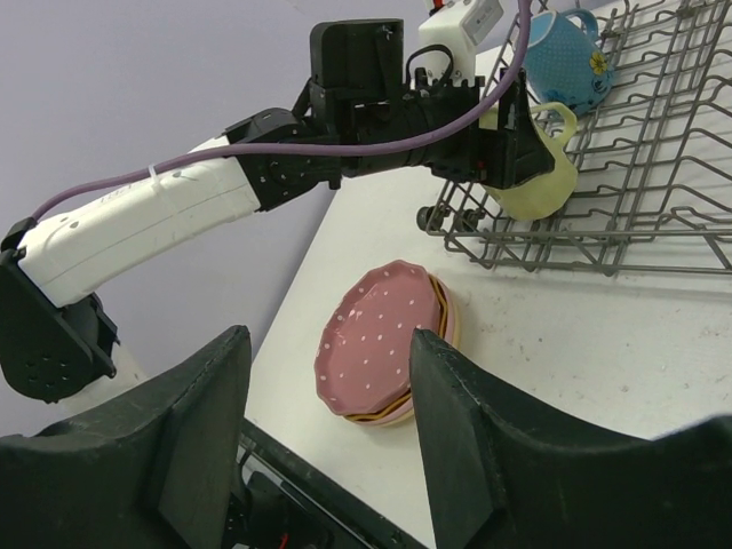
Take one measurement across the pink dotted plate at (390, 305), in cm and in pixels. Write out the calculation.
Actual span ≈ 19.4 cm
Opposite edges: (339, 414), (411, 265)
Apparent span = √((411 - 339)² + (414 - 265)²) = 165 px
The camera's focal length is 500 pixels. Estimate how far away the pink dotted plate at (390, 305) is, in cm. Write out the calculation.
Distance = focal length × actual span / apparent span = 500 × 19.4 / 165 = 58.8 cm
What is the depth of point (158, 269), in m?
0.816
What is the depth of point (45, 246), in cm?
37.1
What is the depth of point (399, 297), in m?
0.599
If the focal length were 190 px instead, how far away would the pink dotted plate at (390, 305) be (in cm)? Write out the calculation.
Distance = focal length × actual span / apparent span = 190 × 19.4 / 165 = 22.3 cm
